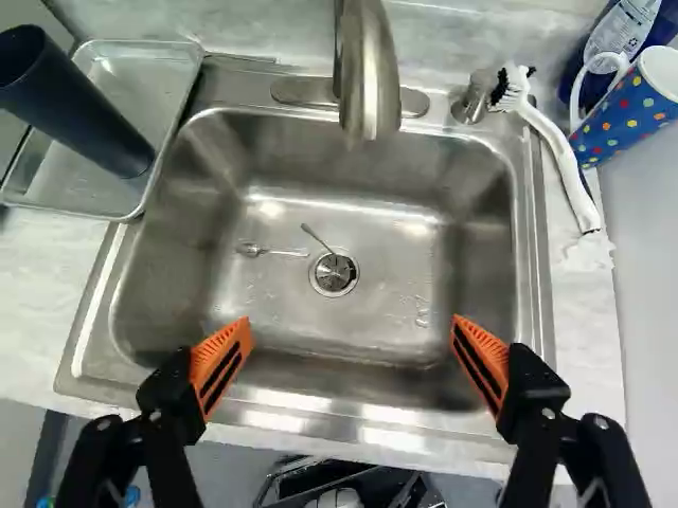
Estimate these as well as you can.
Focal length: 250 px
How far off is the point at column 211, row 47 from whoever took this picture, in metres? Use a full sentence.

Measured from the camera, the point at column 211, row 47 is 0.433 m away.

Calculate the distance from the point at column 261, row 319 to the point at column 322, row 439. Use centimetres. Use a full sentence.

In the real scene, the point at column 261, row 319 and the point at column 322, row 439 are separated by 30.0 cm, point to point.

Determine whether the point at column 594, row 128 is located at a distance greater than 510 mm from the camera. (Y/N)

N

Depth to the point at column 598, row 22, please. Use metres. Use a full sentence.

From the viewpoint of this photo, the point at column 598, row 22 is 0.314 m away.

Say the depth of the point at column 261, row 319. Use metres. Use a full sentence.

In this image, the depth of the point at column 261, row 319 is roughly 0.536 m.

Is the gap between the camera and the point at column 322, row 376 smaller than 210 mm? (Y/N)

N

